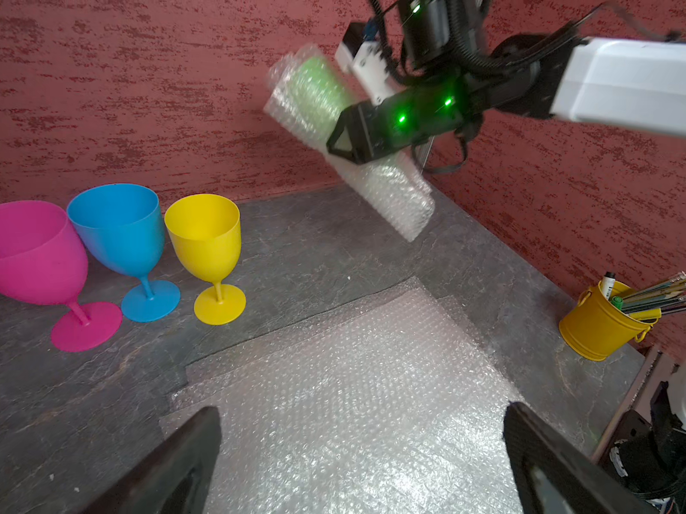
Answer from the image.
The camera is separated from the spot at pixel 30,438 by 330 mm.
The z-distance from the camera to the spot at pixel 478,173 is 799 mm.
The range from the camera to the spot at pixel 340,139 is 352 mm.
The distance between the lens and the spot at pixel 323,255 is 592 mm.
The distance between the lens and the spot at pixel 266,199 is 684 mm.
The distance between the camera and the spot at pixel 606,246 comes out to 589 mm.
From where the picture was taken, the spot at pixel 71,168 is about 494 mm away.
